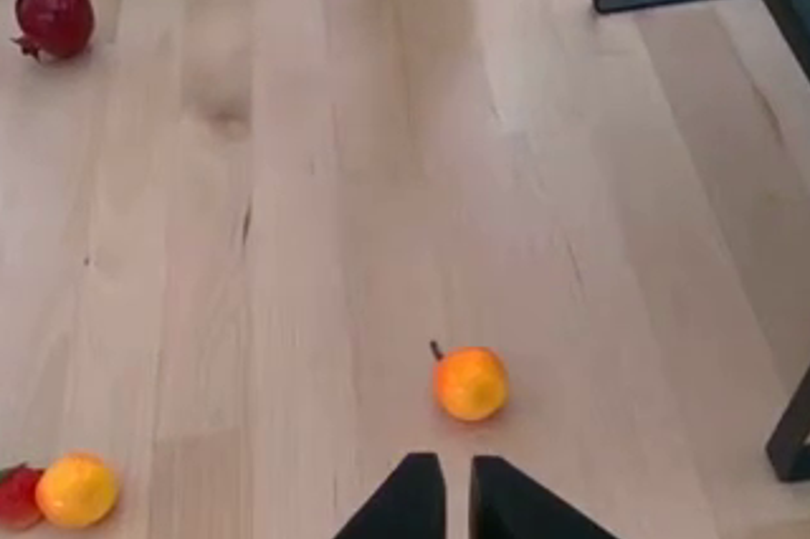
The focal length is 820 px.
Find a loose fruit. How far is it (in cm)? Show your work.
Pixel: (469, 383)
Edges: (431, 382), (507, 382)
Size in pixels = 507 − 431 = 76 px
Actual size ≈ 3.2 cm
Depth = focal length × actual size ÷ size in pixels = 820 × 3.2 ÷ 76 = 34.5 cm
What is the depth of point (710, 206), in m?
0.41
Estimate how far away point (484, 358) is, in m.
0.35
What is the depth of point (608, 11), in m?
0.50
